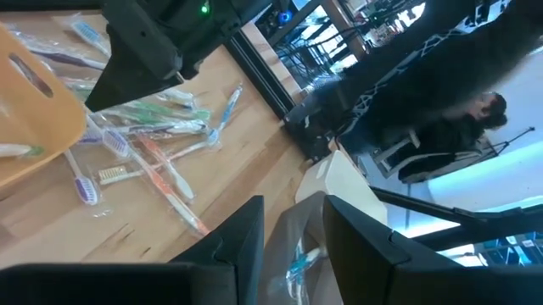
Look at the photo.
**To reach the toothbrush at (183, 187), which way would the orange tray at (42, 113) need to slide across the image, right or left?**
Right.

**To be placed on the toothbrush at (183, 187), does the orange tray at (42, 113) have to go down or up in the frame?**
Down.

